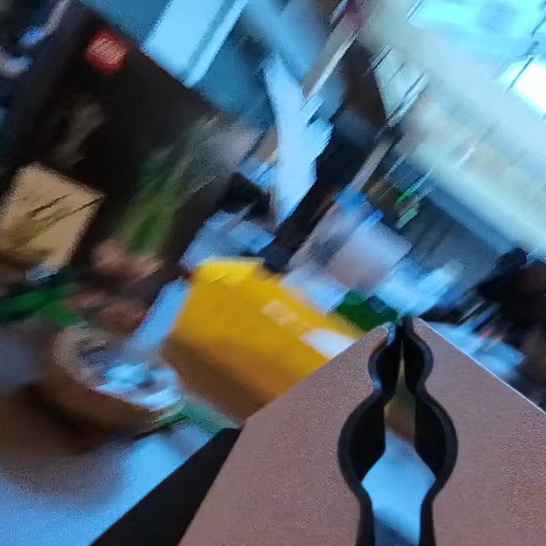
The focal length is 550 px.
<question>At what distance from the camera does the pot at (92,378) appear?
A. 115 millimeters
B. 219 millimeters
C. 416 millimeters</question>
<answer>C.</answer>
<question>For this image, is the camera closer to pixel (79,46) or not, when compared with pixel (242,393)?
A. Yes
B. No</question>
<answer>A.</answer>
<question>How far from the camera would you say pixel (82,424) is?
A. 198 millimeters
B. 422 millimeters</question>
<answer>B.</answer>
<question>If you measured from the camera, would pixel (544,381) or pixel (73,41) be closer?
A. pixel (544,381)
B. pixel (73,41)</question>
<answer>B.</answer>
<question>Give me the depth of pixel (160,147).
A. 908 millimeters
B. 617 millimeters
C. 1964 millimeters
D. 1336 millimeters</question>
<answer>B.</answer>
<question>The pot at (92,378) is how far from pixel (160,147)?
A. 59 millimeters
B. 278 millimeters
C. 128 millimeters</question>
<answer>B.</answer>
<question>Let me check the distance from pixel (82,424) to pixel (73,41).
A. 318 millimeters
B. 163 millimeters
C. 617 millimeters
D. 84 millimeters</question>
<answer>A.</answer>
